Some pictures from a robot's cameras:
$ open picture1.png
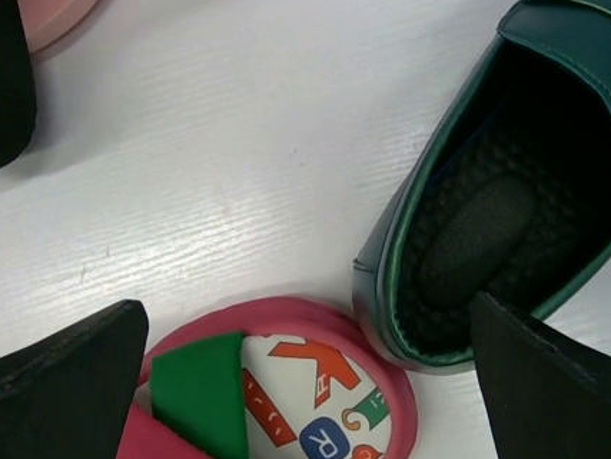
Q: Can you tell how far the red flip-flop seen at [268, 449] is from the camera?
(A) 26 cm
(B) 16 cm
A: A
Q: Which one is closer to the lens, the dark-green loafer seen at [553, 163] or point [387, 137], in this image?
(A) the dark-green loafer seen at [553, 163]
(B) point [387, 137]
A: A
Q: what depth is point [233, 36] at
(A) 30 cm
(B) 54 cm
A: A
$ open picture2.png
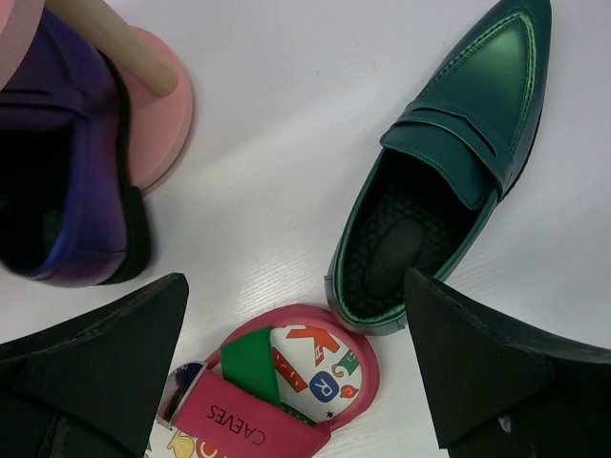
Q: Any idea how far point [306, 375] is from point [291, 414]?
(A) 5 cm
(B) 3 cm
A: B
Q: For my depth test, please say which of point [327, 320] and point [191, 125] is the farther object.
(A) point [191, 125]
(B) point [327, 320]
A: A
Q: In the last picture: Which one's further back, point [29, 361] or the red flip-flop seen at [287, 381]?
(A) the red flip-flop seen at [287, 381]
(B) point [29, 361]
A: A
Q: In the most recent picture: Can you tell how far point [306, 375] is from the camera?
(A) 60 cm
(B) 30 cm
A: B
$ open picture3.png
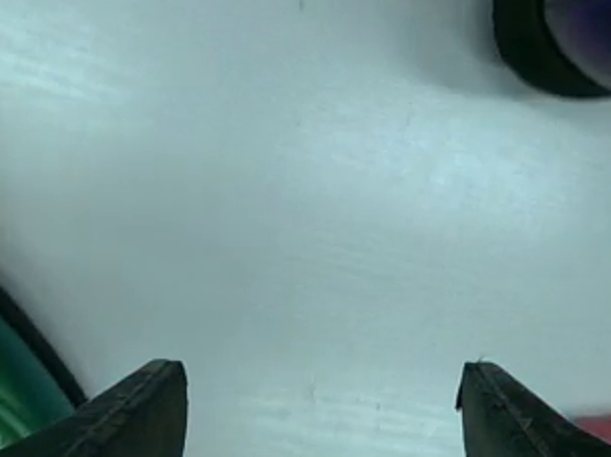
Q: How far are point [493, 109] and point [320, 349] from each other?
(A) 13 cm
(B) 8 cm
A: A
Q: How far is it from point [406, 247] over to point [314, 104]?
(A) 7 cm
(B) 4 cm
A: A
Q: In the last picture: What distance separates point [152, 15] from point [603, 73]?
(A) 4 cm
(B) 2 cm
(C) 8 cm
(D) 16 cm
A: D
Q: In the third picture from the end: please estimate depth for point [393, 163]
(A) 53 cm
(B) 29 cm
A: B
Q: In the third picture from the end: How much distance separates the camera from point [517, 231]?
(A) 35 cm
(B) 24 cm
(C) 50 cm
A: B
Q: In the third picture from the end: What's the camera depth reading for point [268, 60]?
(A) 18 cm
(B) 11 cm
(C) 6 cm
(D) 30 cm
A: D
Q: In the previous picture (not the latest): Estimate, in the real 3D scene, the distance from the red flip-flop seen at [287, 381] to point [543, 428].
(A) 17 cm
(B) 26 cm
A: B
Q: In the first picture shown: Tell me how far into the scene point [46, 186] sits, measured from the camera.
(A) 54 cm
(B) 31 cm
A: B
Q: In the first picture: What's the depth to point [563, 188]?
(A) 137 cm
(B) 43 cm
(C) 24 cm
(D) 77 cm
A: C
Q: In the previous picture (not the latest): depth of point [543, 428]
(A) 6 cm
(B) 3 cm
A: A
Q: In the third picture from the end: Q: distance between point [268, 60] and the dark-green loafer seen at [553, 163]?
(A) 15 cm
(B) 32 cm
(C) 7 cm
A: A
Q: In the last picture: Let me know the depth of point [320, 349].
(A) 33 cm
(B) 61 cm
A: A
